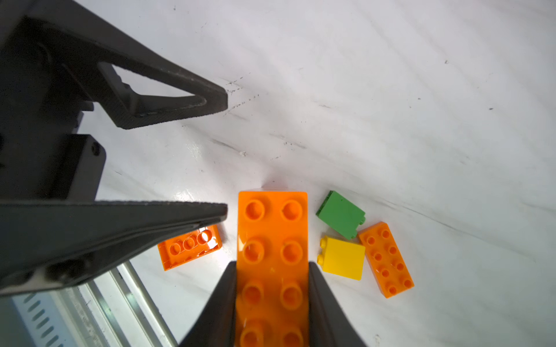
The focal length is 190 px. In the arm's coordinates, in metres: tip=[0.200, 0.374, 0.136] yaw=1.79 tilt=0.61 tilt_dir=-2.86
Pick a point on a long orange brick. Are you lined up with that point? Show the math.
Long orange brick: at (272, 228)
Going straight down, the gripper lands at: (272, 277)
Gap right in the image ≈ 0.000 m
Gap up in the image ≈ 0.025 m
Image right, in the arm's axes = (cos(yaw), sin(yaw)) = (cos(1.79), sin(1.79)) = (-0.217, 0.976)
Image up, in the arm's axes = (-sin(yaw), cos(yaw)) = (-0.976, -0.217)
Move = gap right · image right + gap up · image up = 0.000 · (-0.217, 0.976) + 0.025 · (-0.976, -0.217) = (-0.024, -0.005) m
Goal = tip + move = (0.200, 0.374) + (-0.024, -0.005) = (0.176, 0.369) m
Length of the move = √((-0.024)² + (-0.005)²) = 0.025 m
Lined up (within 0.02 m)? 0.025 ≥ 0.02, so no
